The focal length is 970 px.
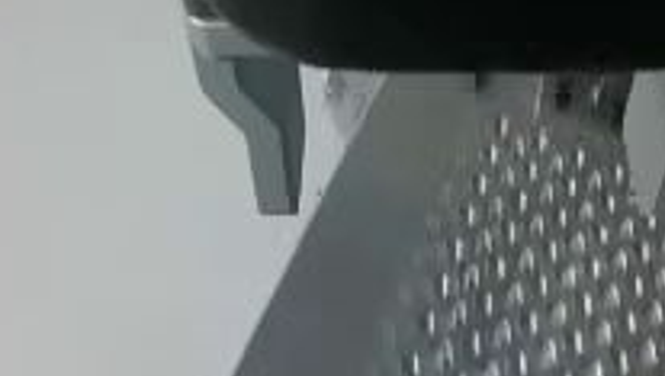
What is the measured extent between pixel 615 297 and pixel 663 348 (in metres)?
0.030

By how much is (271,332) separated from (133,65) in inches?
6.59

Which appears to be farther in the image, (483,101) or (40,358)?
(483,101)

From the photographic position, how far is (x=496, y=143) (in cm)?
46.6

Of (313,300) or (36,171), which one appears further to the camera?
(36,171)

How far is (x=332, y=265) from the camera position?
0.410 meters

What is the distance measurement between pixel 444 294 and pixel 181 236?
0.379ft

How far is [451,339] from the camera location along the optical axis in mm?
397

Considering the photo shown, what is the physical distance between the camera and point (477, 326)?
0.403m

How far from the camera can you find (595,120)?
1.587 feet

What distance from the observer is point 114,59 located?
48.3 centimetres

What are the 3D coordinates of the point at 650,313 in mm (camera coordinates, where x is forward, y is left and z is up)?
(424, -140, -55)

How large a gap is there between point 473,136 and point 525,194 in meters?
0.039

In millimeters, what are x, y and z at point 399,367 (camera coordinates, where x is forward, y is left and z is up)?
(386, -27, -71)

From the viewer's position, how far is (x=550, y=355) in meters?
0.402

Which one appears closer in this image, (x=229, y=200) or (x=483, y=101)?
(x=229, y=200)

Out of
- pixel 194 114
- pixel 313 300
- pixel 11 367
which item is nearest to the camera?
pixel 11 367

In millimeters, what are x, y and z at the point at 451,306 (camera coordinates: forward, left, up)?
(406, -50, -50)

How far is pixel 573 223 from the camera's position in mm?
443

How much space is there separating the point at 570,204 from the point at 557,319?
0.205 feet

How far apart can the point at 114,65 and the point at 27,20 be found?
0.049 meters

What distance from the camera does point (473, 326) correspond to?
1.320 feet

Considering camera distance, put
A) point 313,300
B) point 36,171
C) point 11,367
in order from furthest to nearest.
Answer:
point 36,171, point 313,300, point 11,367
